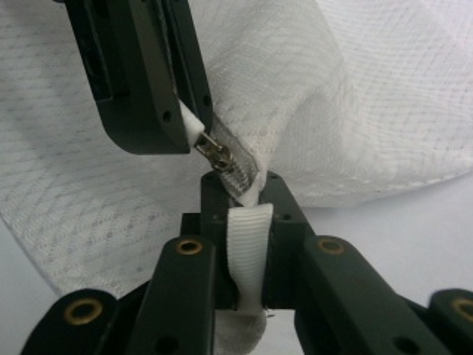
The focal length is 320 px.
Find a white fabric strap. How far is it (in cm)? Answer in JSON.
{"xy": [249, 244], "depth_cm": 7.6}
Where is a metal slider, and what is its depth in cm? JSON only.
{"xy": [216, 157], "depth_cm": 8.1}
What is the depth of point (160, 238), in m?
0.136
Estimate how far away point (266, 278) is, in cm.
7.8
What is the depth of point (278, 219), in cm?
7.6
